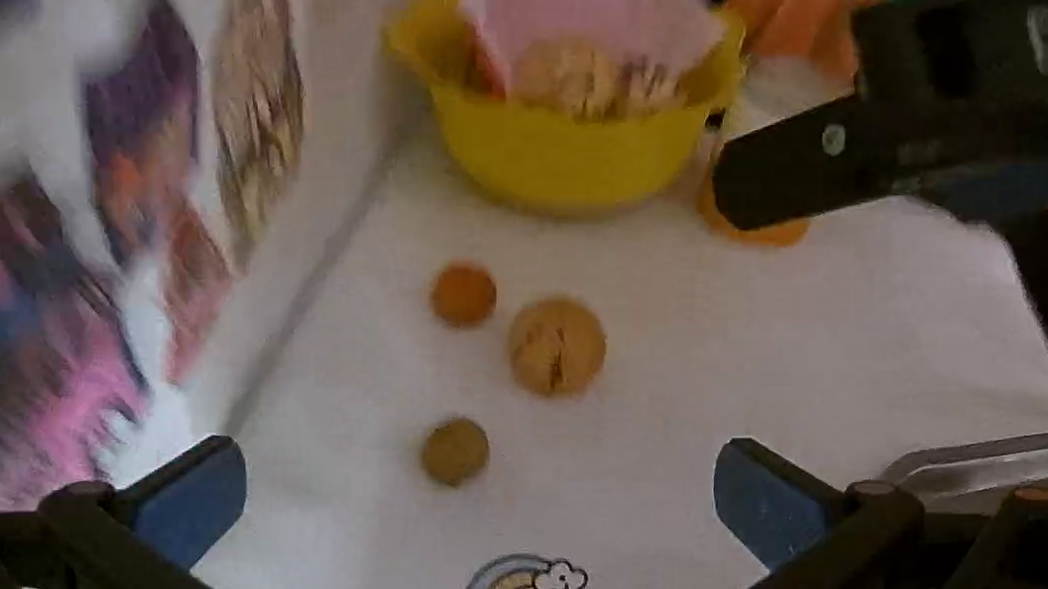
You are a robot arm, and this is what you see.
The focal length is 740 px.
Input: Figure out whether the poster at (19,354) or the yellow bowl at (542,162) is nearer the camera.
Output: poster
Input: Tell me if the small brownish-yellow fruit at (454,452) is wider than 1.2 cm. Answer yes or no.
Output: yes
